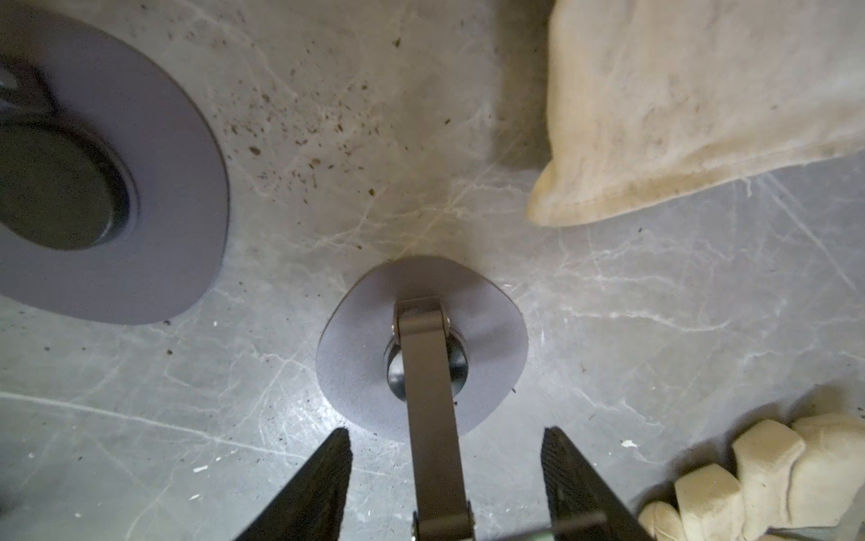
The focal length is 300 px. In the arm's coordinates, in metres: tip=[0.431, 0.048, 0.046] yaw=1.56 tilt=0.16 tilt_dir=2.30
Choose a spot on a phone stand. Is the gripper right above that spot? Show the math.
Phone stand: pixel (429, 383)
Spot straight below the gripper: (443, 446)
Offset right in the picture ≈ -0.004 m
Offset up in the picture ≈ 0.017 m
Picture right, in the arm's axes = (cos(yaw), sin(yaw)) = (cos(1.56), sin(1.56)) = (0.011, 1.000)
Picture up, in the arm's axes = (-sin(yaw), cos(yaw)) = (-1.000, 0.011)
Move = offset right · picture right + offset up · picture up = -0.004 · (0.011, 1.000) + 0.017 · (-1.000, 0.011) = (-0.017, -0.004) m
Target = tip + move = (0.431, 0.048) + (-0.017, -0.004) = (0.414, 0.044) m
Length of the move = √((-0.017)² + (-0.004)²) = 0.017 m
Lined up (within 0.02 m)? 0.017 < 0.02, so yes
